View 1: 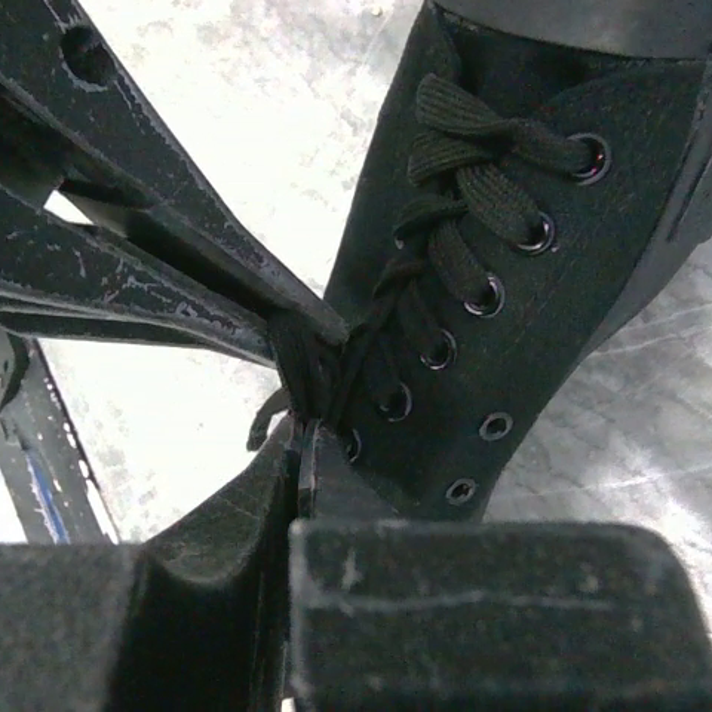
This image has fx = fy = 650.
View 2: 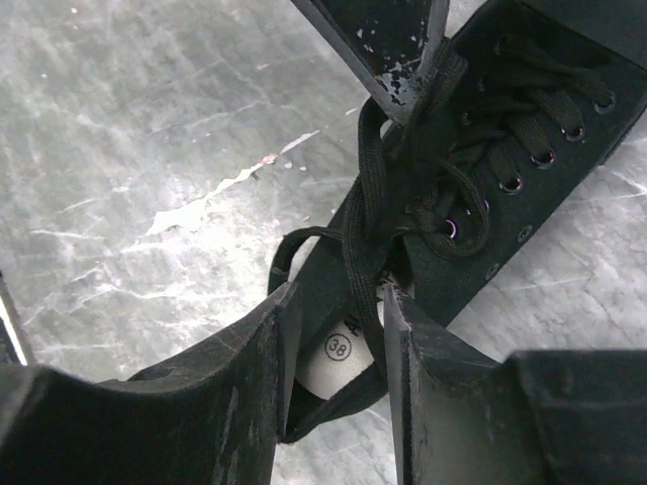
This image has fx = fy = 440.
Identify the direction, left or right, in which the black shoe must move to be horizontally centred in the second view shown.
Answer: Left
